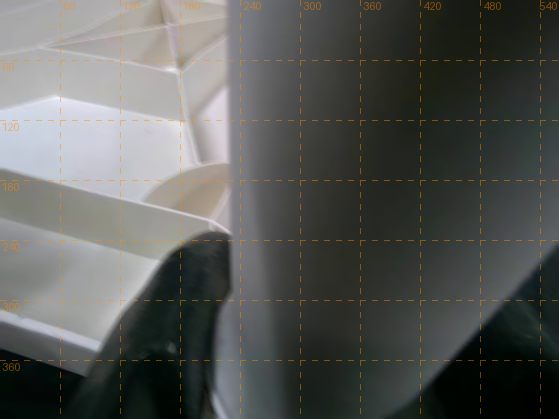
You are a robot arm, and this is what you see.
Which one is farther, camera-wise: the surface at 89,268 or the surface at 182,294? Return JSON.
{"value": "surface at 89,268"}
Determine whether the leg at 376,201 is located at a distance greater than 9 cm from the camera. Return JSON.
{"value": false}
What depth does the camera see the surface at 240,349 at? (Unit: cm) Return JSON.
{"value_cm": 6.3}
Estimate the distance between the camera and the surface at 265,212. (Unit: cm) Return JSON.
{"value_cm": 5.6}
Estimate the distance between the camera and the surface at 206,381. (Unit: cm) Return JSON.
{"value_cm": 6.3}
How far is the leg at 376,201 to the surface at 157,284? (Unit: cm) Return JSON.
{"value_cm": 4.1}
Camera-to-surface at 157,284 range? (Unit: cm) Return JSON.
{"value_cm": 6.4}
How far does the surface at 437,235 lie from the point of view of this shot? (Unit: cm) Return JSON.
{"value_cm": 5.2}
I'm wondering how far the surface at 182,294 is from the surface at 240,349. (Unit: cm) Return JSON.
{"value_cm": 1.4}
